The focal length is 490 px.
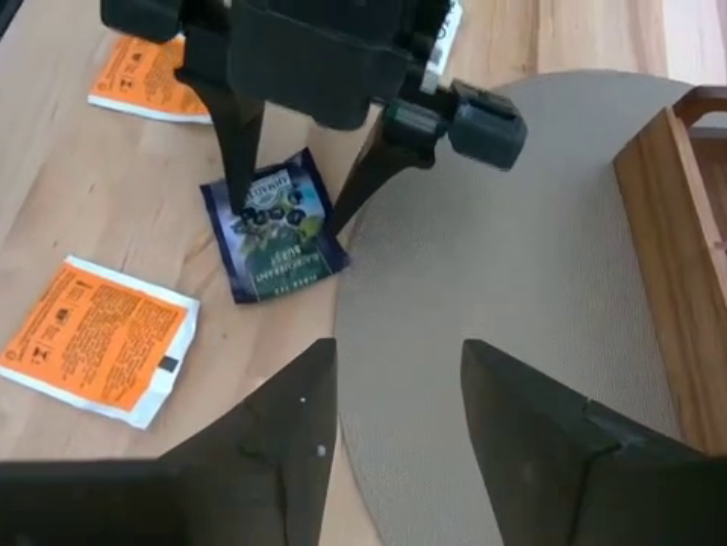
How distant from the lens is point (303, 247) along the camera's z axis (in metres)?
0.261

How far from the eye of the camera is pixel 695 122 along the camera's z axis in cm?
26.2

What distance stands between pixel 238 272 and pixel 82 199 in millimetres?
95

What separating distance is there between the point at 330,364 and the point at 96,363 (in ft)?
0.599

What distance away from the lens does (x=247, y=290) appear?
0.252 m

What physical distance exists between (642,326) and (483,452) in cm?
21.7

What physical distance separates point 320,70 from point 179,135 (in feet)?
0.484

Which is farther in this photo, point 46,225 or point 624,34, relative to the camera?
point 624,34

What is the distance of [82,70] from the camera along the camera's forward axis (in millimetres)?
292

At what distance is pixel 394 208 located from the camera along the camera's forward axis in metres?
0.277

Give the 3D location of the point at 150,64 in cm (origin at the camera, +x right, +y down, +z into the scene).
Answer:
(-12.9, -12.6, 29.5)

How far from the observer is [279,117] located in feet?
0.963

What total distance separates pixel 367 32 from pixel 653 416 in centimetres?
22.9

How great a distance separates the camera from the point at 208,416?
23.0 cm

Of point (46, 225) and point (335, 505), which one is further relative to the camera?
point (46, 225)

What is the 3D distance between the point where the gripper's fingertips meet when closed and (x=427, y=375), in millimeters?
142

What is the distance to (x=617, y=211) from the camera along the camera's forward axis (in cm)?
29.2

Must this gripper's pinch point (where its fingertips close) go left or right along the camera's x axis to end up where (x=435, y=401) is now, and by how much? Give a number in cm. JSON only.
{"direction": "right", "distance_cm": 2.5}

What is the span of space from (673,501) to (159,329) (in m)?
0.229

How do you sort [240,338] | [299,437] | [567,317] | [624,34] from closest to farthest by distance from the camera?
[299,437], [240,338], [567,317], [624,34]

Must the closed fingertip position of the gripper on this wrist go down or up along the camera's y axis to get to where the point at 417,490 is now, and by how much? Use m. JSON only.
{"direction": "down", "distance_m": 0.081}

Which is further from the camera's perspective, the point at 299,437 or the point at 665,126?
the point at 665,126

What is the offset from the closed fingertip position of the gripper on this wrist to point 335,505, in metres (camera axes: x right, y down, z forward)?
(-0.023, 0.086, 0.112)

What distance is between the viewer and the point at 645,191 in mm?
276

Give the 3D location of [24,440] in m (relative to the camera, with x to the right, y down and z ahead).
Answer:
(-0.152, 0.075, 0.218)

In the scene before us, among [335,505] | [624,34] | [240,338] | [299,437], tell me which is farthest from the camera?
[624,34]

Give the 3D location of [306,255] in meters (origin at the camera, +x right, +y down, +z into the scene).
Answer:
(-0.030, -0.009, 0.260)
